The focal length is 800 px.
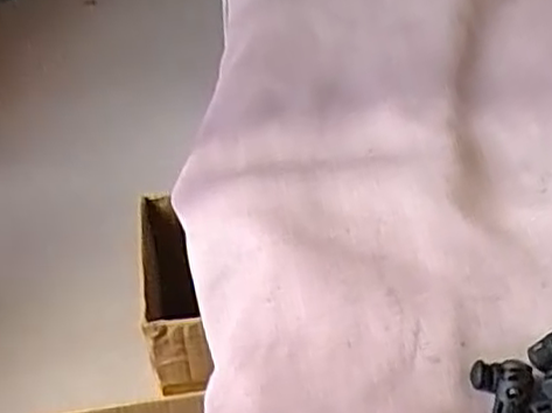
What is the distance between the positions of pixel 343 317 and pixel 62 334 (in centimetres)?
74.9

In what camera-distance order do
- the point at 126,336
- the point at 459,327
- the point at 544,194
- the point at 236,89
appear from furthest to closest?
the point at 126,336 > the point at 236,89 > the point at 544,194 > the point at 459,327

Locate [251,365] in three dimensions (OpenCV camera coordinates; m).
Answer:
(-0.011, 0.073, 0.364)

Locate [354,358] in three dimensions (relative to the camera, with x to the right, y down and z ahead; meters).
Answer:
(0.034, 0.067, 0.347)

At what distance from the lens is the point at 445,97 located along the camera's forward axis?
1.654 ft

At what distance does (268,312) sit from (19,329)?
748mm

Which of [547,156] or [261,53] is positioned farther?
[261,53]

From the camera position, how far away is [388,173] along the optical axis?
0.439 m

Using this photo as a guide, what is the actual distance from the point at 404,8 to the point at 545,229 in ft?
0.689

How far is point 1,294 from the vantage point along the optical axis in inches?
43.37

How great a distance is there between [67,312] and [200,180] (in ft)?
2.079

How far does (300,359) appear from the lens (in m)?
0.352

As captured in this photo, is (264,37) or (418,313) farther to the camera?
(264,37)

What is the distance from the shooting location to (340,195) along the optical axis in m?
0.427

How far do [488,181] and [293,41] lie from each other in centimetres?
17.8

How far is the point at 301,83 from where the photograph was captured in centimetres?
52.1

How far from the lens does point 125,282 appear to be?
40.55 inches

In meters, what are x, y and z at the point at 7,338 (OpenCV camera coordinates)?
(-0.339, 0.169, 1.039)

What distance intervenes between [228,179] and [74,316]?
64.4cm

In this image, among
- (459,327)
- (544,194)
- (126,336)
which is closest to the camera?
(459,327)

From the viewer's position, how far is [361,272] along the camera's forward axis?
0.380 metres

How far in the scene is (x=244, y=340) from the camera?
378 millimetres
